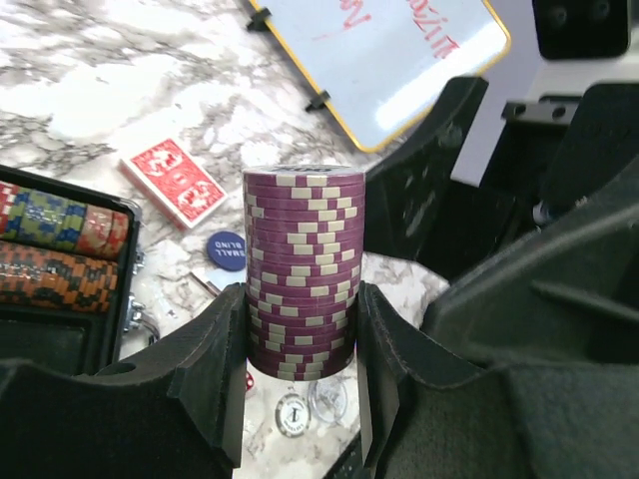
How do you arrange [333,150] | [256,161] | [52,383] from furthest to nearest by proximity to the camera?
[333,150] > [256,161] > [52,383]

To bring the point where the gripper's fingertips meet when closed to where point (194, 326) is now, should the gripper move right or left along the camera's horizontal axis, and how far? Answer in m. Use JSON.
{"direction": "left", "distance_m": 0.026}

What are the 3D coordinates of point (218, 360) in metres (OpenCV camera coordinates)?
(-0.020, 0.023, 0.076)

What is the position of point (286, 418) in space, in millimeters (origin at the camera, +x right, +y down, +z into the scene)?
(-9, 40, 90)

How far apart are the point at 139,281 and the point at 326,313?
28.5cm

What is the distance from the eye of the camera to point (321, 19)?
588mm

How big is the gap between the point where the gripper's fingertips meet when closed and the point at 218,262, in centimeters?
25.8

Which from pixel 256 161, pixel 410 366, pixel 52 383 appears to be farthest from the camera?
pixel 256 161

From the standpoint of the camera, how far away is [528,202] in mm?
181

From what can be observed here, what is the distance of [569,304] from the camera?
4.37 inches

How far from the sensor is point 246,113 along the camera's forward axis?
0.52 m

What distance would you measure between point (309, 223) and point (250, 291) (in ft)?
0.11

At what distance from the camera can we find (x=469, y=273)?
106 mm

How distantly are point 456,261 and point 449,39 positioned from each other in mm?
515

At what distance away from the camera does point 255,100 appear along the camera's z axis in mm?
536

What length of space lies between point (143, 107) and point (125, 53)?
0.236 feet

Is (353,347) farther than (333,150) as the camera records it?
No

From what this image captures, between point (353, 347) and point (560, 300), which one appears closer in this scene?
point (353, 347)

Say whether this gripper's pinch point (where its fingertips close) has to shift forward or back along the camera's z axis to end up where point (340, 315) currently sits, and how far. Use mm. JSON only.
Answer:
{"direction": "back", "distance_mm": 25}

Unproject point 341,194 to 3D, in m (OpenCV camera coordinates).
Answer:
(0.006, -0.015, 0.114)

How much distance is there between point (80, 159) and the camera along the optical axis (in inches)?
13.84

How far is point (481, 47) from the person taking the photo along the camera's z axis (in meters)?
0.58

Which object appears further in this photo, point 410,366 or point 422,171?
point 422,171

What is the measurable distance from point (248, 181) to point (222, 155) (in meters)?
0.37

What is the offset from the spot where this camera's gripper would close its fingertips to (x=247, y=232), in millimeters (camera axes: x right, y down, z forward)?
(-17, -23, -27)

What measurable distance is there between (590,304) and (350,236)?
7.1 cm

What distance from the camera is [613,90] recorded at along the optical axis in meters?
0.15
